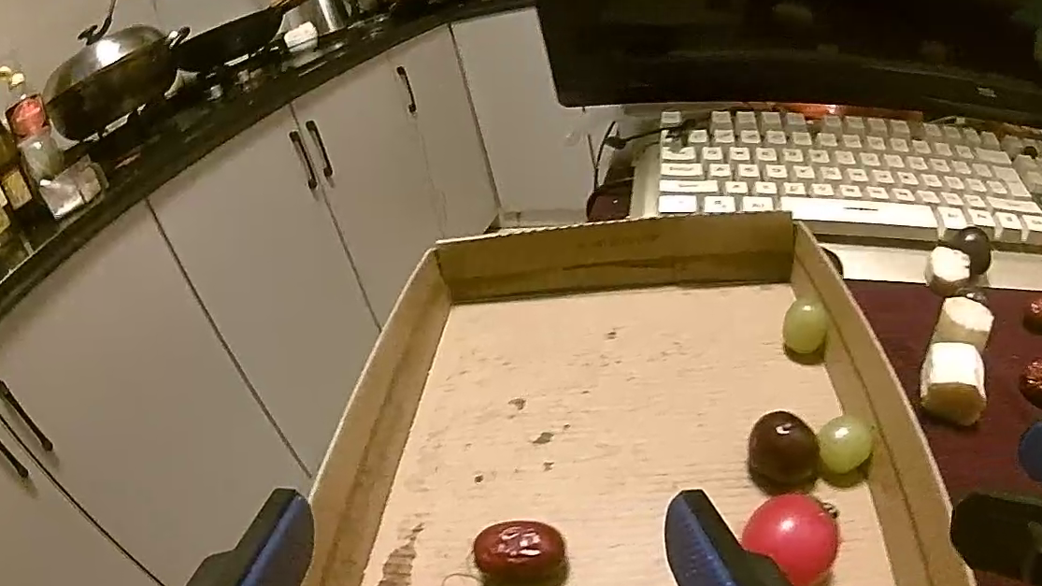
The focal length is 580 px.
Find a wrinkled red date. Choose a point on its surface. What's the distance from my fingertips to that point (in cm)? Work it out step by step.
Where the fingertips would meet: at (488, 494), depth ≈ 13.1 cm
Wrinkled red date: at (520, 555), depth ≈ 17.6 cm
Forward = object depth - fingertip depth = 17.6 - 13.1 = 4.5 cm
Right of the fingertips ≈ 1.0 cm
Down from the fingertips ≈ 3.3 cm
Distance = sqrt(forward^2 + right^2 + down^2) = sqrt(4.5^2 + 1.0^2 + 3.3^2) = 5.7 cm
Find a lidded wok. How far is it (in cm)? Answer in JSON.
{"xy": [113, 81], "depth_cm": 80.3}
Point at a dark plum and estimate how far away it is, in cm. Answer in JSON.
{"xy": [781, 448], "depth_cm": 18.0}
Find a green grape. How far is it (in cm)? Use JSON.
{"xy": [844, 443], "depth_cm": 17.9}
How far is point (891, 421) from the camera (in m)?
0.17
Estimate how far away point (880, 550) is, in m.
0.16
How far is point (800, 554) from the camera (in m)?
0.14
